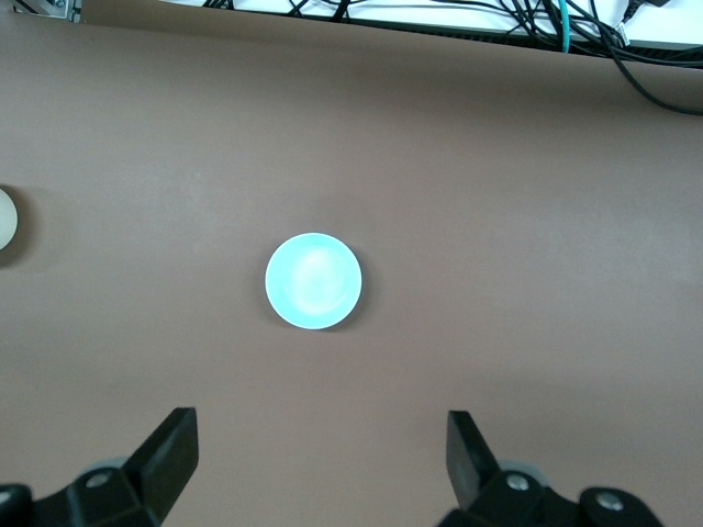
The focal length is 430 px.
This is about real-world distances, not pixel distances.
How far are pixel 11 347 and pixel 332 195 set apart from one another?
1.596ft

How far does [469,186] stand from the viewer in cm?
57.3

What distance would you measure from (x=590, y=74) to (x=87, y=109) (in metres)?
0.69

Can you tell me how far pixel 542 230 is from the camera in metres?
0.57

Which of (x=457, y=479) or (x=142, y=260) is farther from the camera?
(x=142, y=260)

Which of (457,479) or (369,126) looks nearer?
(457,479)

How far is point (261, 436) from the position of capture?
0.57 m

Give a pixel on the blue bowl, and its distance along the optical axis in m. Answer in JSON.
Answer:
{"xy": [314, 279], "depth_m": 0.568}

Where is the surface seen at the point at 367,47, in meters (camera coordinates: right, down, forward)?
(0.018, -0.298, 0.580)

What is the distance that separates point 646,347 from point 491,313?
21.2 cm

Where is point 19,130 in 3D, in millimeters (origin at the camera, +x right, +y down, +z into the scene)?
(-466, -188, 586)

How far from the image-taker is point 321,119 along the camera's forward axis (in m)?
0.58

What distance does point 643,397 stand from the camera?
560 mm

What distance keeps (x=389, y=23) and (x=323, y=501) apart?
65.9 cm

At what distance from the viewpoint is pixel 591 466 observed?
55.8 centimetres

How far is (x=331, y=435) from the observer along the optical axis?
0.57 metres

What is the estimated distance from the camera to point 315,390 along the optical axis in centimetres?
57.0
